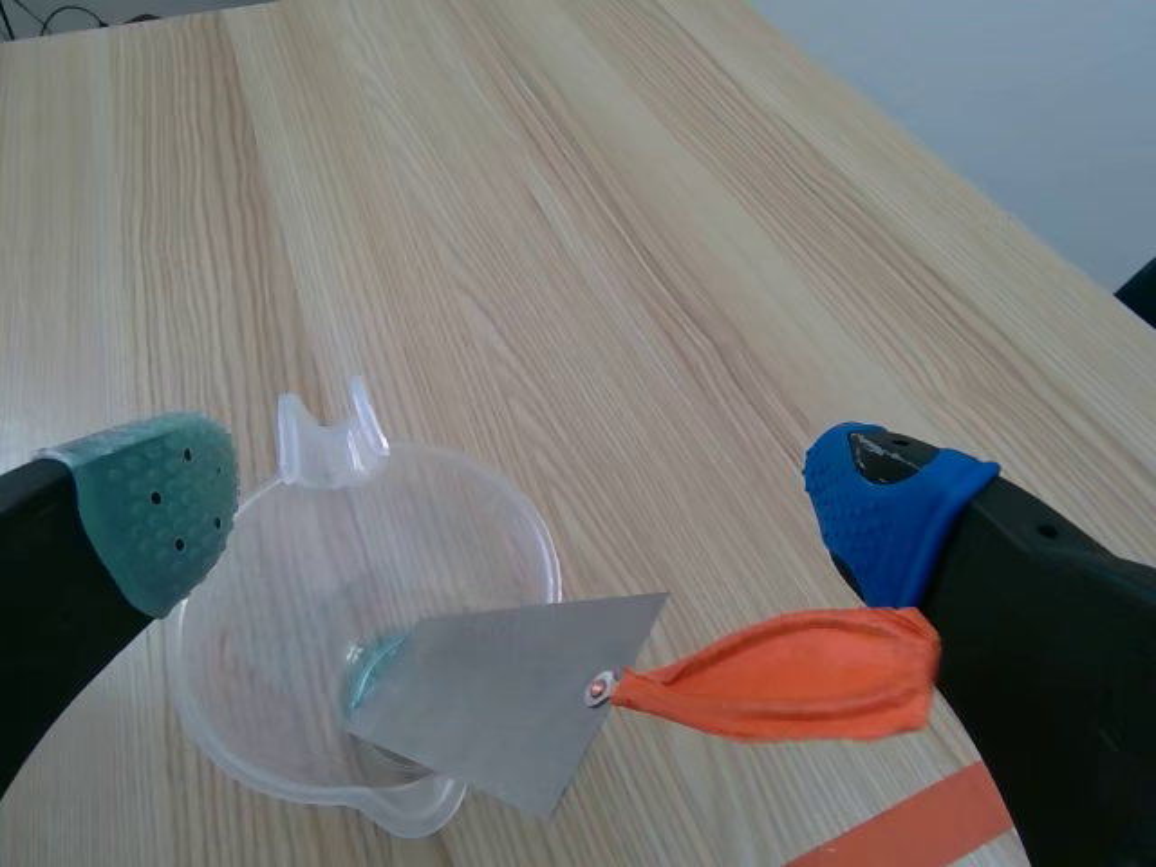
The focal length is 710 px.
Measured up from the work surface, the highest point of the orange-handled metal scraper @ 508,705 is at 17.8cm.
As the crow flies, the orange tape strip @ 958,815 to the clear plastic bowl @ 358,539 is 21.6cm.
